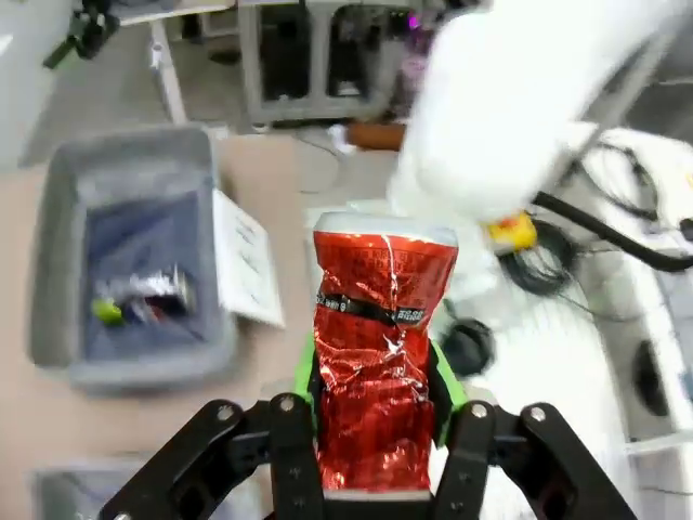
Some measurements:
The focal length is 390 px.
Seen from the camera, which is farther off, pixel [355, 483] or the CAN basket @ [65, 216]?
the CAN basket @ [65, 216]
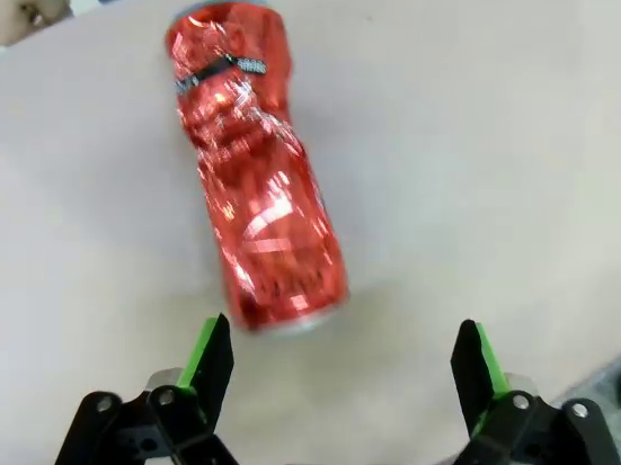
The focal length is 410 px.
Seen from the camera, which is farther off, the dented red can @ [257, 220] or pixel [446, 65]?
pixel [446, 65]
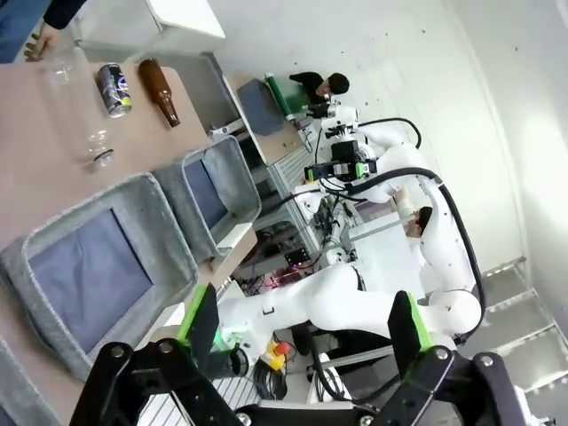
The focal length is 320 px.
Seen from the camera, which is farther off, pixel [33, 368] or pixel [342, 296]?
pixel [342, 296]
